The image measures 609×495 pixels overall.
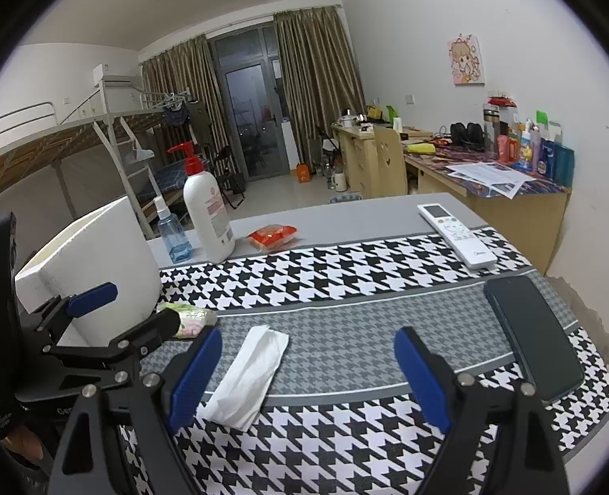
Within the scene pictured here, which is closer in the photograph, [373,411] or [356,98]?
[373,411]

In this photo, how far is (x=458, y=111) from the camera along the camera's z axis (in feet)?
3.675

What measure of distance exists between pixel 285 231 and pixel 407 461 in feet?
1.120

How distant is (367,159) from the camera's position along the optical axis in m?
1.656

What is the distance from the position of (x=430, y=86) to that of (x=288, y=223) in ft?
5.581

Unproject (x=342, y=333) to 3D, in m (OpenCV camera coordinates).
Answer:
(0.037, 0.084, 0.230)

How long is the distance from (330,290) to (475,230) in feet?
0.892

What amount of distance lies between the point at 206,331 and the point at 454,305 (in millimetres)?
243

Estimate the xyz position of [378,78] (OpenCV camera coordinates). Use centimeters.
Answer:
(84.4, -199.3, 230.2)

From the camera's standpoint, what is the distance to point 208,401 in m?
0.181

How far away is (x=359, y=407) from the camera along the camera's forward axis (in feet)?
0.525

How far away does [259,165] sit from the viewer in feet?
12.660

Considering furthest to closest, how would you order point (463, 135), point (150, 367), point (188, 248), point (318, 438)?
point (463, 135) → point (188, 248) → point (150, 367) → point (318, 438)

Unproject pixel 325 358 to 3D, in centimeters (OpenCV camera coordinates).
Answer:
(1.9, 10.1, 20.9)

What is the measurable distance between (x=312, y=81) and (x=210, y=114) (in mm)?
1600

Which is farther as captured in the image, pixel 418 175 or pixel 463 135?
pixel 463 135

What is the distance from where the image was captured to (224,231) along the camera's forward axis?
1.277 feet

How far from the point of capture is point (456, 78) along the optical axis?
0.990 metres

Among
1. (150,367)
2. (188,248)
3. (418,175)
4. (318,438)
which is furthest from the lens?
(418,175)

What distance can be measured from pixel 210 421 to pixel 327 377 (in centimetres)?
11.2

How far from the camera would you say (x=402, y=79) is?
171.3cm

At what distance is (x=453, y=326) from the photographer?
20.5 centimetres
